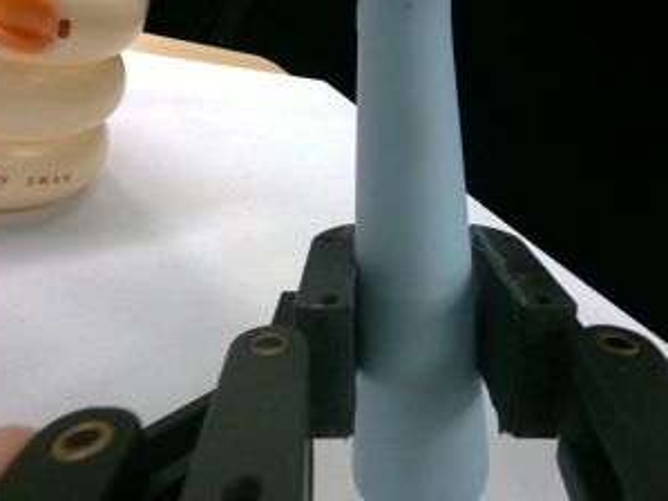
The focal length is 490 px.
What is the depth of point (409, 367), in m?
0.089
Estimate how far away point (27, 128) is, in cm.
17.5
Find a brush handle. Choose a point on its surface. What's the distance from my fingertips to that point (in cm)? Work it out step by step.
Where the fingertips would meet: pixel (414, 264), depth ≈ 11.4 cm
Brush handle: pixel (421, 441), depth ≈ 8.9 cm
Forward = object depth − fingertip depth = 8.9 − 11.4 = -2.5 cm
Right of the fingertips ≈ -0.1 cm
Down from the fingertips ≈ 3.1 cm
Total distance = √(forward² + right² + down²) = √((-2.5)² + (-0.1)² + 3.1²) = 4.0 cm
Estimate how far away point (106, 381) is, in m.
0.162
